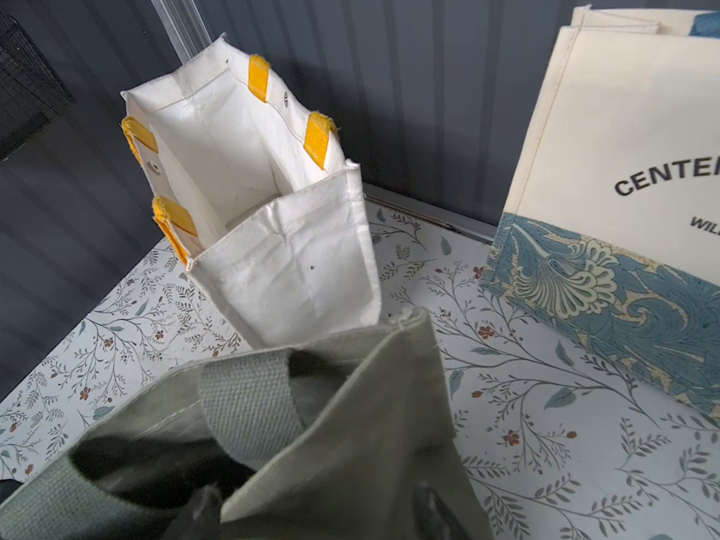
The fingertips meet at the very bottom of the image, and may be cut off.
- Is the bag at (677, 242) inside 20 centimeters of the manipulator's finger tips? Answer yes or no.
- No
